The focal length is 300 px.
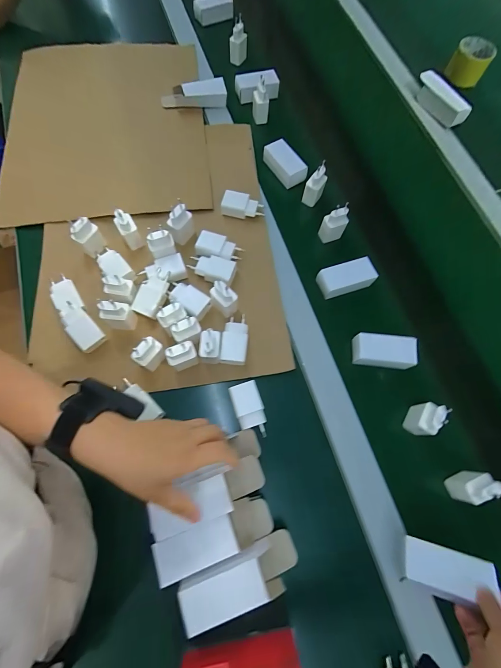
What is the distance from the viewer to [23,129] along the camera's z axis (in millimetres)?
670

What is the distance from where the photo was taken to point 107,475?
0.27m

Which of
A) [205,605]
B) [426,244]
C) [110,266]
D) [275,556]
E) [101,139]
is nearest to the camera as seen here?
[205,605]

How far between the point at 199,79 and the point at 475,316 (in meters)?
0.81

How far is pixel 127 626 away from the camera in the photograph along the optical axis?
0.40m

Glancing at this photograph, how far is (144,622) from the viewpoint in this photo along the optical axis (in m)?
0.41

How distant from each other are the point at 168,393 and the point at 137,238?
10.41 inches

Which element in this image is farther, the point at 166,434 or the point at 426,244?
the point at 426,244

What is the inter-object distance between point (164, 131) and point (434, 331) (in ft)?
2.65

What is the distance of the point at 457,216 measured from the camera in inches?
28.17

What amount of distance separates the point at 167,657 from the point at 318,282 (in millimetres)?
561

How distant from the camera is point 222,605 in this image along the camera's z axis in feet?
1.06

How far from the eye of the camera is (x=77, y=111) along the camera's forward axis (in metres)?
0.69

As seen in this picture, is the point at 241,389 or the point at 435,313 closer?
the point at 241,389

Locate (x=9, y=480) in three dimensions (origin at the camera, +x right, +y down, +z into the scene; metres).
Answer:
(-0.166, 0.101, 0.210)

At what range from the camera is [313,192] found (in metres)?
0.57

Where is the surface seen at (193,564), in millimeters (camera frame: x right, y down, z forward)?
(-63, 253, 332)

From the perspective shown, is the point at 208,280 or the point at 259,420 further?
the point at 208,280

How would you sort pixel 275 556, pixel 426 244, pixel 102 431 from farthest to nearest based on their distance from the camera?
pixel 426 244 → pixel 275 556 → pixel 102 431

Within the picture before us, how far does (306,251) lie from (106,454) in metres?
0.55

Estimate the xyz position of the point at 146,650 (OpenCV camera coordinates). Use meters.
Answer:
(-0.132, 0.402, 0.385)

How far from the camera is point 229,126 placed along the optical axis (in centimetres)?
63.5

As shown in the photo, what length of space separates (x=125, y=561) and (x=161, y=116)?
0.80 m
